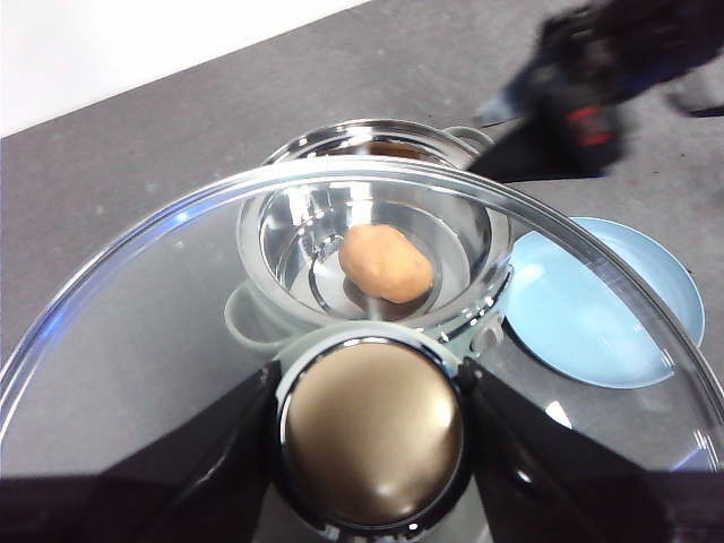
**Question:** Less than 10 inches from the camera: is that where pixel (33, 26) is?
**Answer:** No.

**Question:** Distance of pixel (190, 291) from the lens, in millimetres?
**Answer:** I'd say 566 millimetres.

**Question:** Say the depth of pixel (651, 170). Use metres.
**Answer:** The camera is 0.645 metres from pixel (651, 170).

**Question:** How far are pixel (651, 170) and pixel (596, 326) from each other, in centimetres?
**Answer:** Close to 25.2 centimetres.

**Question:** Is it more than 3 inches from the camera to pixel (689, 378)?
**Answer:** Yes.

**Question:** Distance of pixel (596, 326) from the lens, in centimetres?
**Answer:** The depth is 52.0 centimetres.

